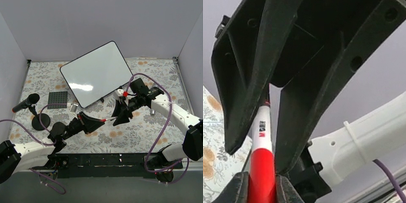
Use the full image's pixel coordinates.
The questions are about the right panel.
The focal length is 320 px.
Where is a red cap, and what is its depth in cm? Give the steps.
Pixel: (260, 183)
Endpoints: (248, 188), (275, 188)
Span in the image = 275 - 248 = 27 px
Real span ≈ 1.1 cm
Distance = focal length × real span / span in the image = 320 × 1.1 / 27 = 13.0 cm
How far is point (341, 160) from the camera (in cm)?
44.3
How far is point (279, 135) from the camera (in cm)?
19.9
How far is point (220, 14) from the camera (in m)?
0.683
